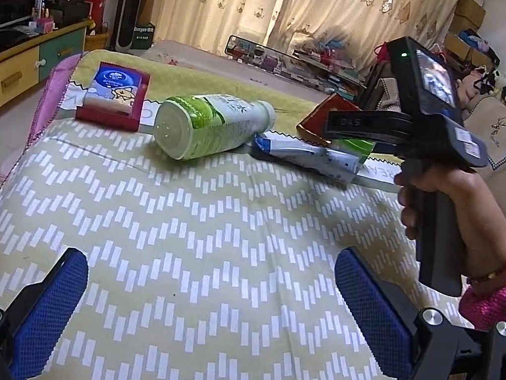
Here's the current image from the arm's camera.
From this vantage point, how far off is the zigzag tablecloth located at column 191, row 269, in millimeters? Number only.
205

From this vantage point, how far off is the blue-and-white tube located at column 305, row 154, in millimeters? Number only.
328

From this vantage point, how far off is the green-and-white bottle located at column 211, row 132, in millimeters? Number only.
279

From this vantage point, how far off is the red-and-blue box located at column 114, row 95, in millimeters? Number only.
304

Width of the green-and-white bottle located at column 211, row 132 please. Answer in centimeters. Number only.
6.0

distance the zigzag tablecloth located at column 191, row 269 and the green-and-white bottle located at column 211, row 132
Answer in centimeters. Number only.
12.7

